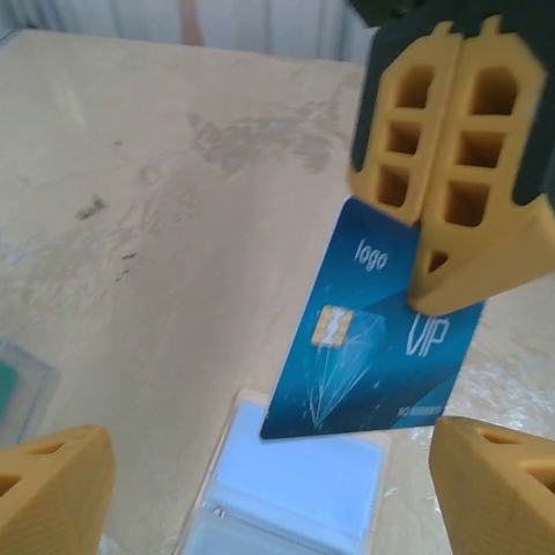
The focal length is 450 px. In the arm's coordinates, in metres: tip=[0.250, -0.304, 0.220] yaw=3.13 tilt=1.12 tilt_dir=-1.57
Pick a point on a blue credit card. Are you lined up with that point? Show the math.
Blue credit card: at (372, 335)
Going straight down, the gripper lands at: (267, 440)
Error right in the picture ≈ 0.025 m
Error up in the picture ≈ 0.024 m
Picture right, in the arm's axes = (cos(yaw), sin(yaw)) = (cos(3.13), sin(3.13)) = (-1.000, 0.012)
Picture up, in the arm's axes = (-sin(yaw), cos(yaw)) = (-0.012, -1.000)
Move = error right × picture right + error up × picture up = 0.025 × (-1.000, 0.012) + 0.024 × (-0.012, -1.000) = (-0.025, -0.024) m
New position = tip + move = (0.250, -0.304) + (-0.025, -0.024) = (0.225, -0.328) m
Distance to move = √((-0.025)² + (-0.024)²) = 0.035 m
Lined up (within 0.02 m)? 0.035 ≥ 0.02, so no
